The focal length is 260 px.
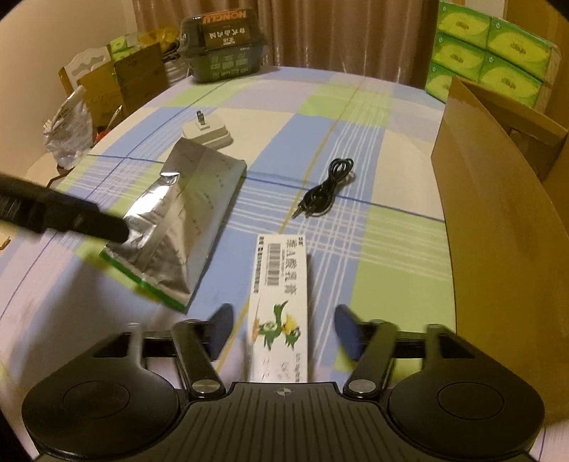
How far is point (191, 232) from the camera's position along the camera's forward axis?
218 millimetres

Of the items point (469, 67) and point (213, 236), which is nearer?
point (213, 236)

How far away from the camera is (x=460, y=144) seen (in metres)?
0.210

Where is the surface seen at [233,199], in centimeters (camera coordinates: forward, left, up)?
(27.8, 5.3, 5.1)

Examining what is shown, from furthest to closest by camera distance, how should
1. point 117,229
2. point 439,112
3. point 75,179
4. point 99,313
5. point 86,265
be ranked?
point 439,112, point 75,179, point 86,265, point 99,313, point 117,229

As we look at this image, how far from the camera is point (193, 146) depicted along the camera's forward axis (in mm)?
253

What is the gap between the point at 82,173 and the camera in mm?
344

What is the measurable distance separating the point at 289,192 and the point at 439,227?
0.165m

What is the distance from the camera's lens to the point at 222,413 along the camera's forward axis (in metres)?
0.048

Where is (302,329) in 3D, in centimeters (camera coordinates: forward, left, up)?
(15.0, -1.1, -4.8)

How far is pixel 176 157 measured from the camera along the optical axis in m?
0.242

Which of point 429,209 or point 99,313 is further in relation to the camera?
point 429,209

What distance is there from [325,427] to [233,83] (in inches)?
24.67

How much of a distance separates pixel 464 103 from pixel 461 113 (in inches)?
0.47

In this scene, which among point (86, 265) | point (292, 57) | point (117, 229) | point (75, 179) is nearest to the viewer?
point (117, 229)

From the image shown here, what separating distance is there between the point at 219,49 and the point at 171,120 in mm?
212

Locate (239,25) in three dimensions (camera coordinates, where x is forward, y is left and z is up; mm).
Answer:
(427, 95, 481)

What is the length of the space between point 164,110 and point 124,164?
0.182m

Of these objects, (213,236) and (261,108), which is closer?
(213,236)

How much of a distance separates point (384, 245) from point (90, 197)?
0.379 metres

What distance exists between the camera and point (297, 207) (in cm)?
26.7

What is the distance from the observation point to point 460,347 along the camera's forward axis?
0.068 meters

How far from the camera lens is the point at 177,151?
9.70 inches
